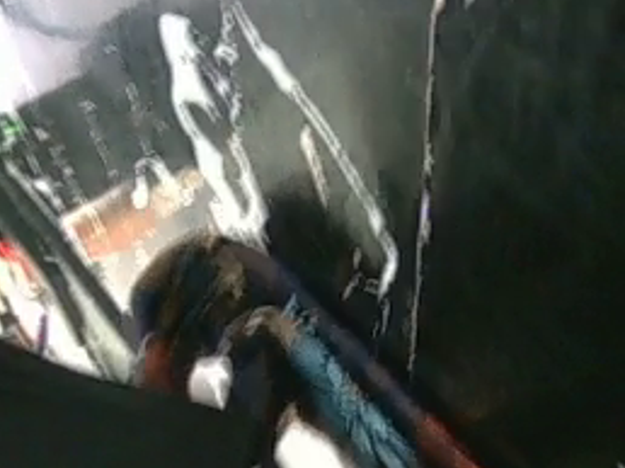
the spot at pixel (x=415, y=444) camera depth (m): 0.15
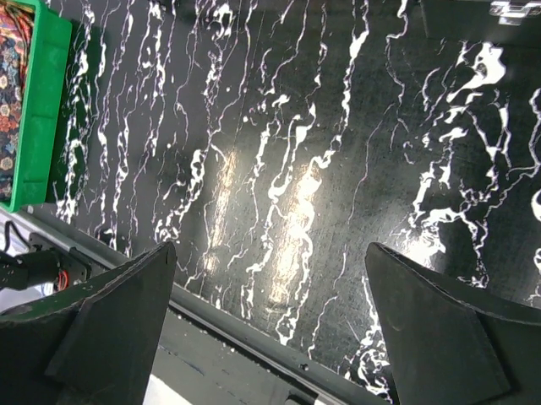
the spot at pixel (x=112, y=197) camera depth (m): 0.55
